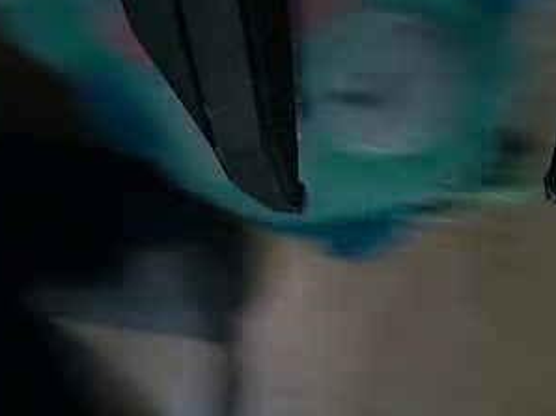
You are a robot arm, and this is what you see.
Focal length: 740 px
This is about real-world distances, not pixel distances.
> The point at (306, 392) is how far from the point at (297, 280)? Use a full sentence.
The segment joining the point at (297, 280) and the point at (306, 392) has a length of 0.067 m.
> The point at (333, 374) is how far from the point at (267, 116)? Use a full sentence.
The segment joining the point at (267, 116) and the point at (333, 374) has a length of 0.186 m.
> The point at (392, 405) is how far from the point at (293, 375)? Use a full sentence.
The segment joining the point at (293, 375) and the point at (392, 405) has a length of 0.039 m.
